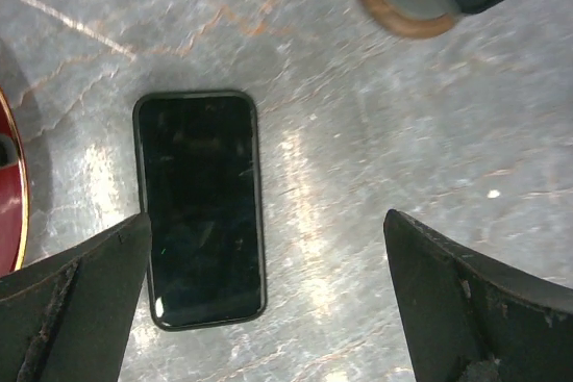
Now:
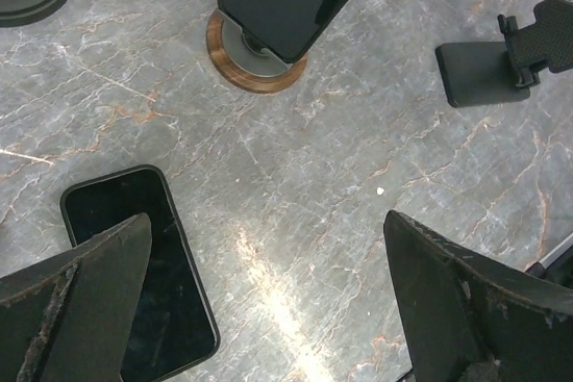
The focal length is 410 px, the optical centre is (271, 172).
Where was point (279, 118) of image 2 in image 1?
[409, 73]
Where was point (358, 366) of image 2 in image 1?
[398, 370]
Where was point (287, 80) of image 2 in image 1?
[435, 29]
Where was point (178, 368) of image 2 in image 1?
[216, 321]
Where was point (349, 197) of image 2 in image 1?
[456, 191]
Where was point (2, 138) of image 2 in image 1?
[85, 12]
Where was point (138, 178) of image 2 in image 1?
[225, 104]
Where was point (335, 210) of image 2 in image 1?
[435, 202]
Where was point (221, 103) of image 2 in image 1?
[347, 36]
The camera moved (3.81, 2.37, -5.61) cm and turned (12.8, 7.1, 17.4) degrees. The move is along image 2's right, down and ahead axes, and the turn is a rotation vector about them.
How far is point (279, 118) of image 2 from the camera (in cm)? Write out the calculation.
In image 1: (409, 73)
Lens distortion: small
With the camera's turn undone = (409, 73) rotated by (-12.8, -7.1, -17.4) degrees = (331, 140)
Disparity in x = 331 − 279 = 52 px
Pixels from centre = 331 − 271 = 60 px
Depth = (focal length × move right − pixels from centre × move ahead) / disparity = (410 × 3.81 − 60 × (-5.61)) / 52 = (1562.1 − (-336.6)) / 52 = 1898.7 / 52 = 36.5 cm
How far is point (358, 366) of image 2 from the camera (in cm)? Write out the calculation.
In image 1: (398, 370)
Lens distortion: small
With the camera's turn undone = (398, 370) rotated by (-12.8, -7.1, -17.4) degrees = (430, 439)
Disparity in y = 439 − 366 = 73 px
Pixels from centre = 439 − 172 = 267 px
Depth = (focal length × move down − pixels from centre × move ahead) / disparity = (410 × 2.37 − 267 × (-5.61)) / 73 = (971.7 − (-1497.87)) / 73 = 2469.57 / 73 = 33.8 cm
